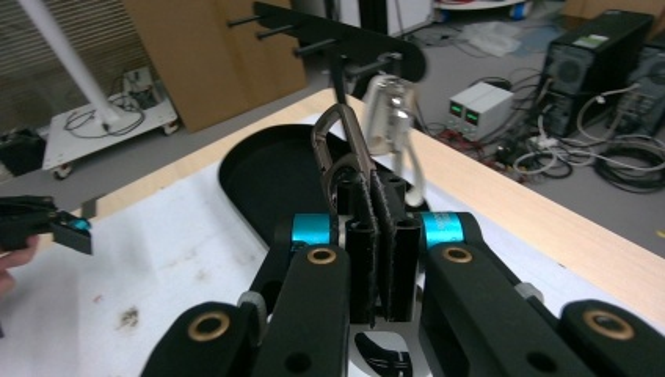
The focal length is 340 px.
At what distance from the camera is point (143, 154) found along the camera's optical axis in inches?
69.43

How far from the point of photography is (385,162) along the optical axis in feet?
1.462

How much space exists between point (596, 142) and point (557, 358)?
1597 mm

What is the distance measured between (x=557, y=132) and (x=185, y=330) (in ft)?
5.371

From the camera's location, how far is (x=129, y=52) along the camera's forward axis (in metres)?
2.232

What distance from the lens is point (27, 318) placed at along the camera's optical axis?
34.5cm

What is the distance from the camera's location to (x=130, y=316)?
1.074 feet

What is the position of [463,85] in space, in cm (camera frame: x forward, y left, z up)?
(180.2, -70.0, 54.9)

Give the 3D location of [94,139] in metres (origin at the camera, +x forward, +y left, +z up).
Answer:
(1.791, 1.256, 0.265)

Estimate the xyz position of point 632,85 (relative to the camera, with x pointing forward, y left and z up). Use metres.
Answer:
(1.223, -1.089, 0.374)

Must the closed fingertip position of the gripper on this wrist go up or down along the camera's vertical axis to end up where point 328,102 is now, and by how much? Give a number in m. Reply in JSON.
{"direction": "up", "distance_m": 0.161}

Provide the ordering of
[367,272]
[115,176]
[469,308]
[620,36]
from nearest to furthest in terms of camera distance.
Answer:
[469,308] → [367,272] → [620,36] → [115,176]

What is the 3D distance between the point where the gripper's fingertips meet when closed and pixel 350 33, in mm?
188

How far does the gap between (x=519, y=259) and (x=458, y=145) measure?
3.940ft

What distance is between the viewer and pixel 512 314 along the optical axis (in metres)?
0.055

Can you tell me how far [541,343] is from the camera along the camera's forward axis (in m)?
0.049

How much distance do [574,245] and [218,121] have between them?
5.999 ft

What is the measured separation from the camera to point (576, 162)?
4.122 feet

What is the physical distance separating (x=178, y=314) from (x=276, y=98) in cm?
181.1

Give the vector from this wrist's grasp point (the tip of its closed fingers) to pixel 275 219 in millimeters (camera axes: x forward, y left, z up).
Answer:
(277, 74, -26)

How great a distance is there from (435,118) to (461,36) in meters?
0.984

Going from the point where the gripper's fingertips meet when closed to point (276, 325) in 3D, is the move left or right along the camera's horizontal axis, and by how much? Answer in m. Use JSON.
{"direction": "left", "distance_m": 0.018}

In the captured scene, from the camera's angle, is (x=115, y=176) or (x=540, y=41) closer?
(x=115, y=176)

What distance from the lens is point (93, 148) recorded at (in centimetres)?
172.3

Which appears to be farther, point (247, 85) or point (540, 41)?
point (540, 41)

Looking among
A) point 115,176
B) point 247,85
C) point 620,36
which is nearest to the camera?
point 620,36

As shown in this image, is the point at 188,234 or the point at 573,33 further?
the point at 573,33
